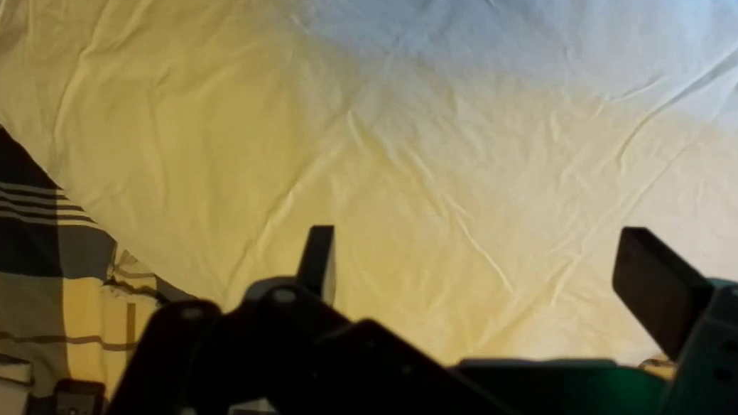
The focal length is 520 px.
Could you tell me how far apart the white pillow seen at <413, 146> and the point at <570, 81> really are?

Roughly 10.2 cm in a straight line.

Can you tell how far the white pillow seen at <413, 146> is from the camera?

It's 32.3 cm away.

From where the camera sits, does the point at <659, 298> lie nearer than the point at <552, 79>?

yes

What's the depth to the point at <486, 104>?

31.5 cm.

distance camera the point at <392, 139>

The camera is 32.4 cm from the point at <392, 139>.

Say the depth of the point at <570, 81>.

Estimated at 31.1 cm.

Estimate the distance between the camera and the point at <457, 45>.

The camera is 31.2 cm from the point at <457, 45>.

